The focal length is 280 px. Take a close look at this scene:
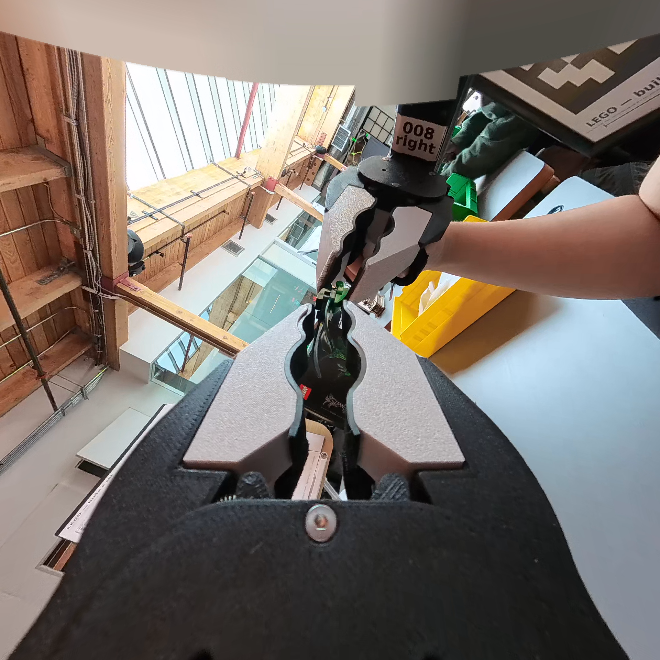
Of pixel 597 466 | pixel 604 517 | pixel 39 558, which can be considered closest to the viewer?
pixel 604 517

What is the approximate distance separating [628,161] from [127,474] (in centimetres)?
115.4

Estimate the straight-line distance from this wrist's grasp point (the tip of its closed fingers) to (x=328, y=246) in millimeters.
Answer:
39

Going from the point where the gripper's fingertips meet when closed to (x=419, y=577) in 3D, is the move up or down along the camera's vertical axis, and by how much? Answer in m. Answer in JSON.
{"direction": "down", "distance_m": 0.053}

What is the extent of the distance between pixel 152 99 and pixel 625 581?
6.433 meters

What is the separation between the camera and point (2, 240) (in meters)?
2.389

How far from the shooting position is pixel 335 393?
58.5 cm

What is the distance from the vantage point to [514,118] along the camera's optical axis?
0.715 m

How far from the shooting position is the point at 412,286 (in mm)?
773

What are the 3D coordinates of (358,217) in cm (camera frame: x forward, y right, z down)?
(18.8, 1.9, -7.6)

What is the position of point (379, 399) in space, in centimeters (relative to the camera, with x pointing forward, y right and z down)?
(8.0, 1.4, 2.0)

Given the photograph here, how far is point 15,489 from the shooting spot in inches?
124.87

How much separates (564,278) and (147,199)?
538.5 centimetres

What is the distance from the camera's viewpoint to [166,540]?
4.8cm

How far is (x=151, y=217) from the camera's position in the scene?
4.077m

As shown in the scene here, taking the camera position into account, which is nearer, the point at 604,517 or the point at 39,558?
the point at 604,517

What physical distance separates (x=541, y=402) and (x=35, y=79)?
3374mm

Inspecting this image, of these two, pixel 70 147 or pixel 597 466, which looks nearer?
pixel 597 466

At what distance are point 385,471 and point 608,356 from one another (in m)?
0.408

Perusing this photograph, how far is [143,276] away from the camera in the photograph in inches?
186.50

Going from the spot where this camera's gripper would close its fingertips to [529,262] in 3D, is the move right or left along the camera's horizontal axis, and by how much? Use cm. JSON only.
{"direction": "right", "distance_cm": 19.8}

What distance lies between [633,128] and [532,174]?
0.708ft

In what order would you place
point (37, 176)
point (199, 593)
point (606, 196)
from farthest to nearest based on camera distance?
point (37, 176), point (606, 196), point (199, 593)

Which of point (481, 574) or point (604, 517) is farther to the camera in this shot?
point (604, 517)

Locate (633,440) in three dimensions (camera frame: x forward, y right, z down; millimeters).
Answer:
(269, 294, 107)

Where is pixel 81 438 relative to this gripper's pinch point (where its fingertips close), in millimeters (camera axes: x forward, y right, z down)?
(3566, -3339, 1466)

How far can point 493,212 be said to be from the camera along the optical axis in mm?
726
